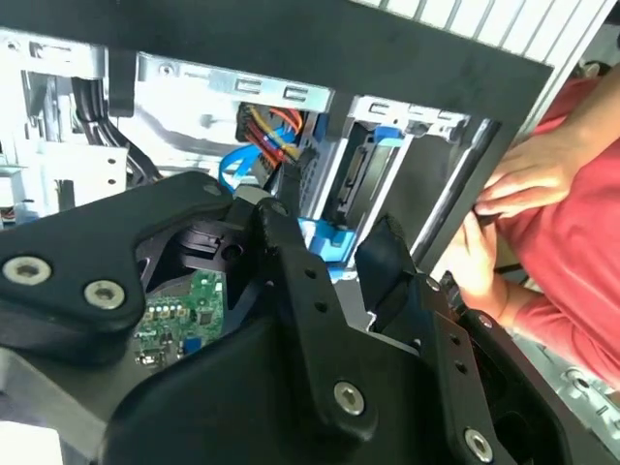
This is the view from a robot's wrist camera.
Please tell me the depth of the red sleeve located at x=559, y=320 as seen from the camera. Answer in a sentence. That's 71 cm.
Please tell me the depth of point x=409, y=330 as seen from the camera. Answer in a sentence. That's 10 cm.
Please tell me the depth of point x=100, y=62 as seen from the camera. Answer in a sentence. That's 14 cm.
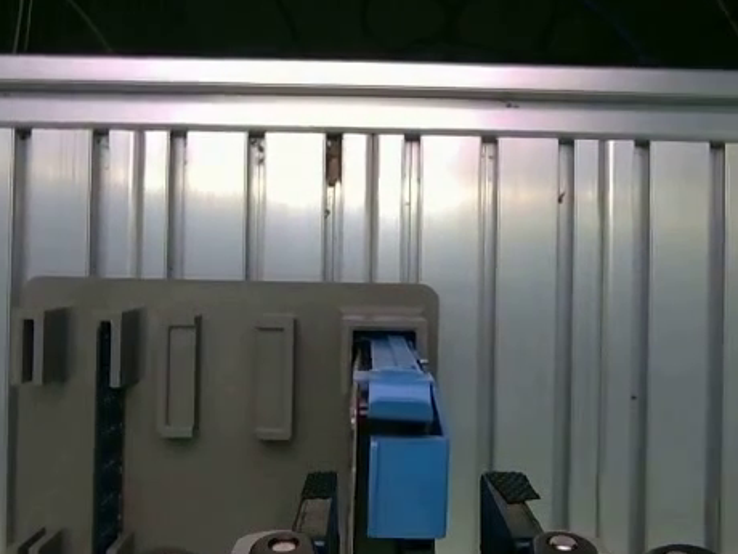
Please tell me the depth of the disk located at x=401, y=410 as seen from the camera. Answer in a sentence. That's 16 cm.
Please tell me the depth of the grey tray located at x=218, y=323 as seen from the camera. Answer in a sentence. That's 32 cm.
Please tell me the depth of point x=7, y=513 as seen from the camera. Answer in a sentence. That's 33 cm.
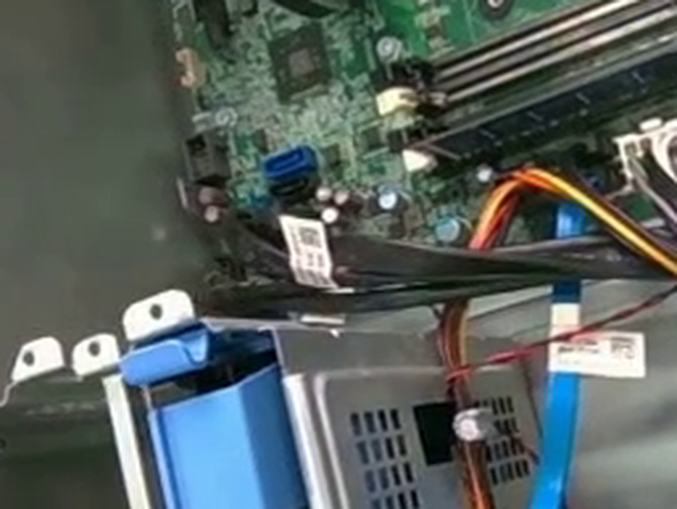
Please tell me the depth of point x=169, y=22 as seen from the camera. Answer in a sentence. That's 40 cm.
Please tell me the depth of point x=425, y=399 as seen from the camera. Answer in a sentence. That's 26 cm.
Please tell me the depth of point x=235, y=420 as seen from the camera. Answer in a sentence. That's 21 cm.
